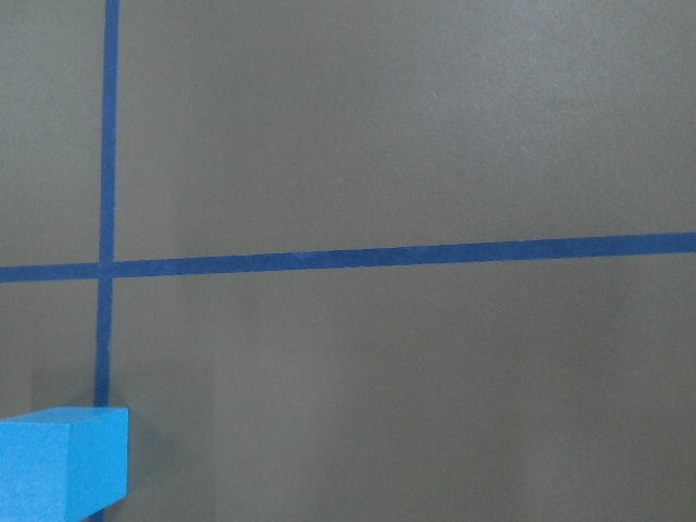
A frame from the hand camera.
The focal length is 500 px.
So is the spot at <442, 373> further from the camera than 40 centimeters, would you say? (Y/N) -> N
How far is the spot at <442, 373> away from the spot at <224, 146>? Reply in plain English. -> I get 18 centimeters.
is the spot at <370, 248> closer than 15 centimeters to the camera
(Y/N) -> N
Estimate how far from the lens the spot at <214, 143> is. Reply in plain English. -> I'd say 30 centimeters.
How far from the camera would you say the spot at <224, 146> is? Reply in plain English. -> Its depth is about 30 centimeters.
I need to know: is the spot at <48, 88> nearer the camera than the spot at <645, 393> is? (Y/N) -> N
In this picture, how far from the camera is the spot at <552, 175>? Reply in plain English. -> Close to 27 centimeters.
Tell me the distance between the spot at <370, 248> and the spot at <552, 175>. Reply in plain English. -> About 10 centimeters, straight-line.
